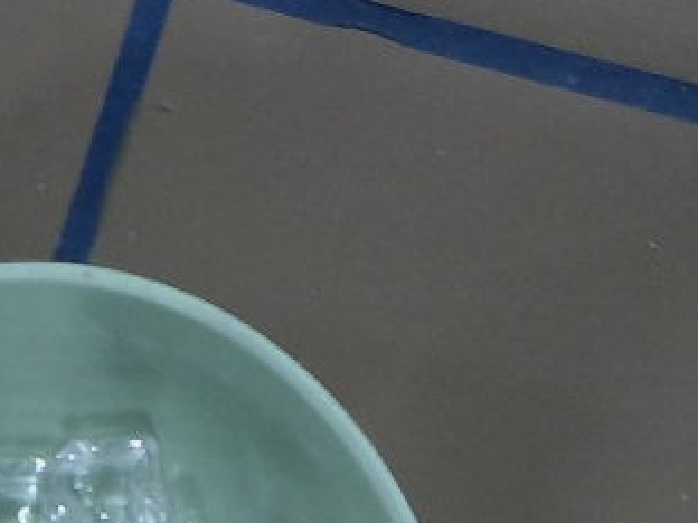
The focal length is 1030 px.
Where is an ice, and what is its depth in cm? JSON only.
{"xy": [104, 497], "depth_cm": 22.1}
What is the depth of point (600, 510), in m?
0.259
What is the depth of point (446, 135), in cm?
26.8
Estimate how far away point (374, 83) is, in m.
0.270
